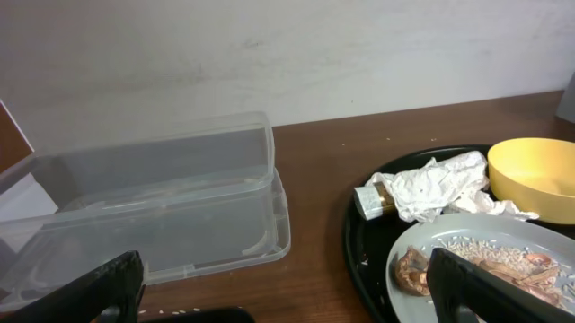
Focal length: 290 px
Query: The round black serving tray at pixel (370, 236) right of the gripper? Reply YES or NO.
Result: YES
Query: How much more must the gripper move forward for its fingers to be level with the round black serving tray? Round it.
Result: 18 centimeters
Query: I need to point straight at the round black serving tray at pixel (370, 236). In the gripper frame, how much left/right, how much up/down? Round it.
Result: 9 centimeters to the right and 14 centimeters down
